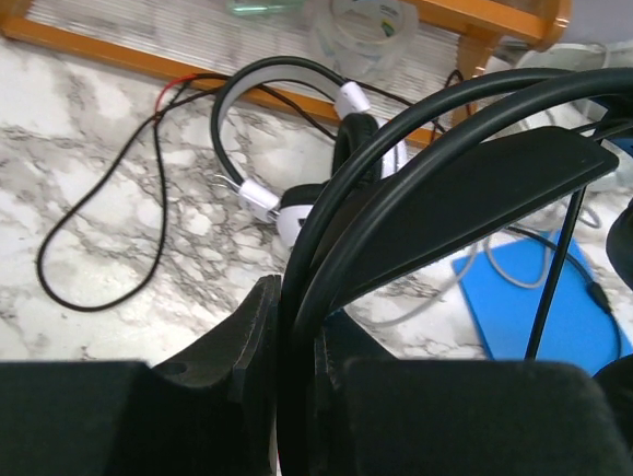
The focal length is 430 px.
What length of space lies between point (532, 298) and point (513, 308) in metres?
0.027

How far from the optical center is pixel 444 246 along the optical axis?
0.103 m

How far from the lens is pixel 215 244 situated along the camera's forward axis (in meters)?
0.411

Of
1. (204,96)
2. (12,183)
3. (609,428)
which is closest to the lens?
(609,428)

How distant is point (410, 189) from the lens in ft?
0.323

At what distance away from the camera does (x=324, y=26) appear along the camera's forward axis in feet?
1.415

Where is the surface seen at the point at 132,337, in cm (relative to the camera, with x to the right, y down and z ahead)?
(-16.2, 8.8, 37.6)

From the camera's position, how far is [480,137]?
0.322ft

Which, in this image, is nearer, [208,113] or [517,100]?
[517,100]

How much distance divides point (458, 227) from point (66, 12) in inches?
19.87

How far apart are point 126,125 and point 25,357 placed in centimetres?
22.9

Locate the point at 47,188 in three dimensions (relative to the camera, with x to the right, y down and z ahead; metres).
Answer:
(-0.250, -0.046, 0.394)

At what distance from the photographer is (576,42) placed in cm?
51.5

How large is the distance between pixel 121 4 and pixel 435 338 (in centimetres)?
48.3

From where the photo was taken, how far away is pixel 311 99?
1.461 feet

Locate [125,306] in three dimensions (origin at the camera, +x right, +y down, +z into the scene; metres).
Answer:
(-0.171, 0.061, 0.381)

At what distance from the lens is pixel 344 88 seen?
1.330 feet

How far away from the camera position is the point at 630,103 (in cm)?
11.1

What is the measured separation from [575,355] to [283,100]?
40.1 cm

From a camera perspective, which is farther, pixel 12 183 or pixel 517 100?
pixel 12 183

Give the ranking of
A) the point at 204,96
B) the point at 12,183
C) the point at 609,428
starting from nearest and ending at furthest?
the point at 609,428 → the point at 12,183 → the point at 204,96

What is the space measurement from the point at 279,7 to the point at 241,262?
285mm

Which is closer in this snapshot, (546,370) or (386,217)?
(546,370)
